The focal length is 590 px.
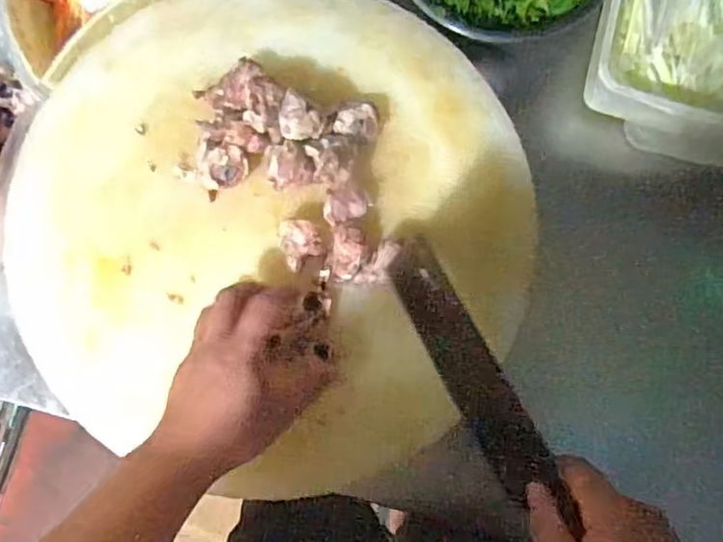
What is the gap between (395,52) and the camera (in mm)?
557

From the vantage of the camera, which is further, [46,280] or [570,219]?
[570,219]

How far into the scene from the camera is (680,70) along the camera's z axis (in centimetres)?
55.6

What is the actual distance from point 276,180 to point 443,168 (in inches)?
5.88

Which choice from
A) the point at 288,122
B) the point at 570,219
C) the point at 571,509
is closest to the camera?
the point at 571,509

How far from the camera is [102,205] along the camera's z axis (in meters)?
0.550

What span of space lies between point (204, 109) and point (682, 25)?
0.449 m

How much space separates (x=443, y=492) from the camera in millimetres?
498

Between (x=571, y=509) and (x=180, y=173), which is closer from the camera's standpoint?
(x=571, y=509)

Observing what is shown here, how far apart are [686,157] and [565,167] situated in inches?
4.88

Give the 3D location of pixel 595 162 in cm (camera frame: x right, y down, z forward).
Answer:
(25.3, -11.6, 63.2)

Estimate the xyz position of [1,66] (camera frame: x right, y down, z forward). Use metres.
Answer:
(-0.351, -0.199, 0.620)

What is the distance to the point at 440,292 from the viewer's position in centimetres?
52.1

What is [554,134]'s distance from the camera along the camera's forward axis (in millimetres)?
647

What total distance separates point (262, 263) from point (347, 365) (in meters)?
0.121

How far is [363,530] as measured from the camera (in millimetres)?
511

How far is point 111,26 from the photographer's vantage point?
0.565m

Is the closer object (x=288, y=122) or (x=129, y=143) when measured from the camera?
(x=288, y=122)

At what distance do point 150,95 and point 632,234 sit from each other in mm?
501

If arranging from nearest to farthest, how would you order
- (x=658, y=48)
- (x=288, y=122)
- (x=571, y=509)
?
(x=571, y=509) < (x=288, y=122) < (x=658, y=48)

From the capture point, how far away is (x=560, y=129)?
2.110ft

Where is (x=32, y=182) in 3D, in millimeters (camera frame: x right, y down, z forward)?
(-287, -76, 548)

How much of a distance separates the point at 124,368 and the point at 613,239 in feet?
1.680
